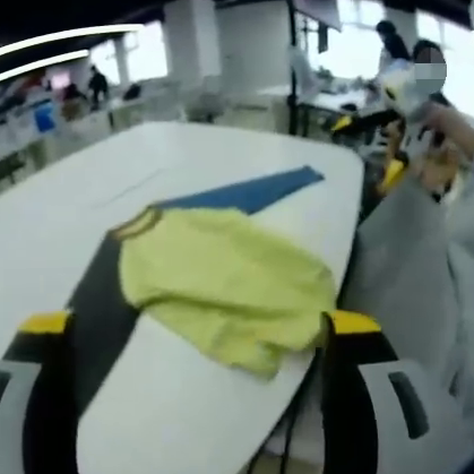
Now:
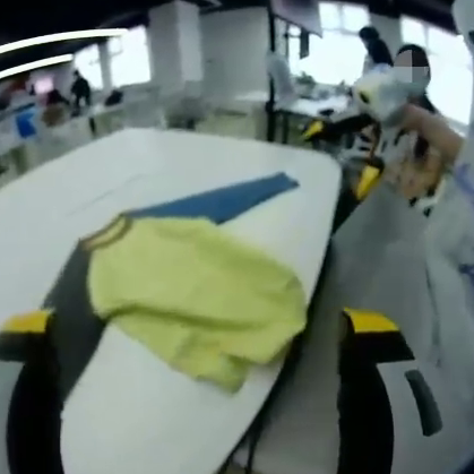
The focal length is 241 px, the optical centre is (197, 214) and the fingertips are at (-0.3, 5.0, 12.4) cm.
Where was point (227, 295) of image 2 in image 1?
[261, 285]
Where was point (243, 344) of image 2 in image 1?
[278, 333]
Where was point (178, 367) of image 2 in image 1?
[214, 356]
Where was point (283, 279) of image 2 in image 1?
[313, 270]
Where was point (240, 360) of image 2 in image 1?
[276, 347]
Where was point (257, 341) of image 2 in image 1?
[291, 329]
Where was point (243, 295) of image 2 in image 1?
[276, 286]
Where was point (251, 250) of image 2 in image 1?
[283, 241]
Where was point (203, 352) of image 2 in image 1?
[238, 341]
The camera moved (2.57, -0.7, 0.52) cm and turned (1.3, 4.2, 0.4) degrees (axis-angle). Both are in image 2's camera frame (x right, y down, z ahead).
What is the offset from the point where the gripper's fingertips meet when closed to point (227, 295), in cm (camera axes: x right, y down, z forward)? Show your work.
Match in image 1: (261, 285)
Lens distortion: too large to triangulate
Depth ≈ 33.1 cm
Right of the camera ≈ 4.4 cm
Down from the camera ≈ 11.8 cm
From the fingertips = (right, down, depth) - fingertips = (4.4, 11.8, 33.1) - (-0.3, 5.0, 12.4) = (4.7, 6.8, 20.7) cm
If I closed now, would that point be between the fingertips? no
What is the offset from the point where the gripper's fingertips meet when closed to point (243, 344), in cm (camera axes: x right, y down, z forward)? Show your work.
Match in image 1: (278, 333)
Lens distortion: too large to triangulate
Depth ≈ 25.7 cm
Right of the camera ≈ 5.6 cm
Down from the camera ≈ 15.8 cm
From the fingertips = (right, down, depth) - fingertips = (5.6, 15.8, 25.7) - (-0.3, 5.0, 12.4) = (5.9, 10.8, 13.3) cm
If I closed now, would that point be between the fingertips? no
